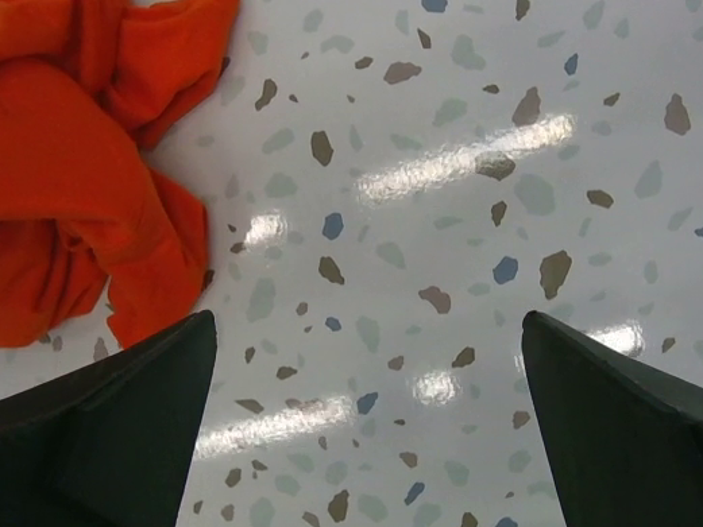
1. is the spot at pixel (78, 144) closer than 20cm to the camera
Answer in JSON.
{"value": false}
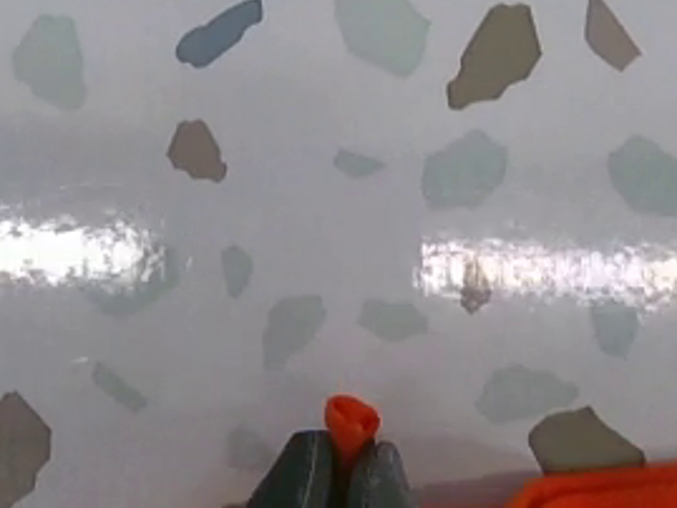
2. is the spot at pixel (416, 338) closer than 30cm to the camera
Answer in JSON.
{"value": true}
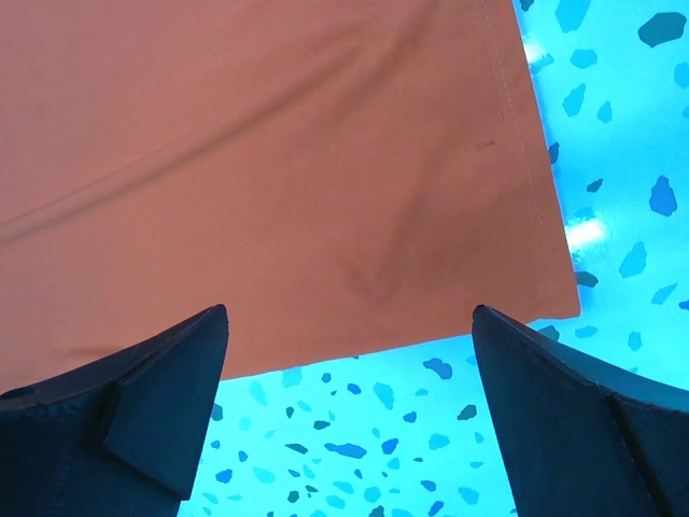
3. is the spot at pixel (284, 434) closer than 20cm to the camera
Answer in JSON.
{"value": false}
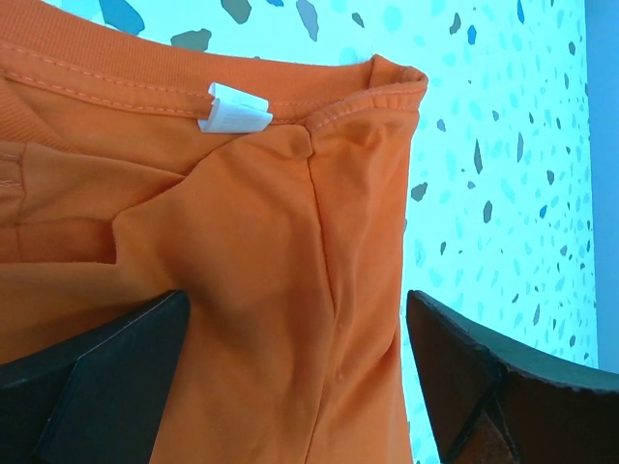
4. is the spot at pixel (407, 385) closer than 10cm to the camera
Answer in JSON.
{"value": false}
